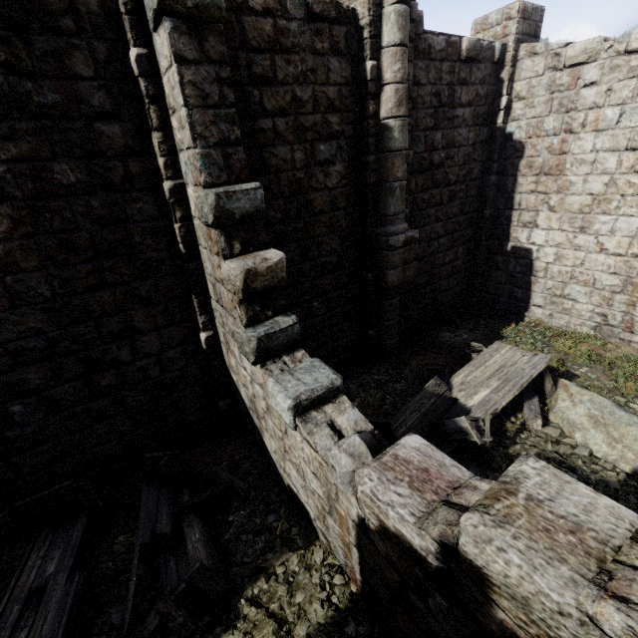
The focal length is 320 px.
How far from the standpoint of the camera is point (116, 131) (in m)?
4.70

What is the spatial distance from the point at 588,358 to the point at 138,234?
1038 cm

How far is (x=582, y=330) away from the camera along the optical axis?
9195 millimetres

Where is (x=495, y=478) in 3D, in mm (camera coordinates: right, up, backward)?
(2912, -2633, -5250)

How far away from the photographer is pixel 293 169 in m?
6.42

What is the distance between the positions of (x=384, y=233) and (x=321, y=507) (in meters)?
5.86

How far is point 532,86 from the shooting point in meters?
8.47

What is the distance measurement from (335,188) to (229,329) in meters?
3.99

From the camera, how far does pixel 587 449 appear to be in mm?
5488

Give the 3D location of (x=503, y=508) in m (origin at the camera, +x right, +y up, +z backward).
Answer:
(1.13, -1.16, -1.96)

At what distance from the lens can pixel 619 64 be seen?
707 centimetres

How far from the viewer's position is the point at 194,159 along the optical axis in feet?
14.2

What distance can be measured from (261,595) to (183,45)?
7.00m

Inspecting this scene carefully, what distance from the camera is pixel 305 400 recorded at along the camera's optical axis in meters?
3.92

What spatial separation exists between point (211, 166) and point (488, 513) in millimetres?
4852

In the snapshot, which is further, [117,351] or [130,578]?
[117,351]

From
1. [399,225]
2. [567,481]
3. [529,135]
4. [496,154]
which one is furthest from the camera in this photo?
[496,154]

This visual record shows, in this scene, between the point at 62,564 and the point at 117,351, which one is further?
the point at 117,351

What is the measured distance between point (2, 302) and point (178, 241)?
2550mm

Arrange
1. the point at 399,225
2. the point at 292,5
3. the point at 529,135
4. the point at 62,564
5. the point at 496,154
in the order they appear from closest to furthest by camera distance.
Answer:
the point at 62,564, the point at 292,5, the point at 399,225, the point at 529,135, the point at 496,154

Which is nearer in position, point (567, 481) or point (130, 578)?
point (567, 481)

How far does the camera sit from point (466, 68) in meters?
8.09

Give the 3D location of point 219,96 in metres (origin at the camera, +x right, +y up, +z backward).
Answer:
(-1.35, 3.03, -4.34)
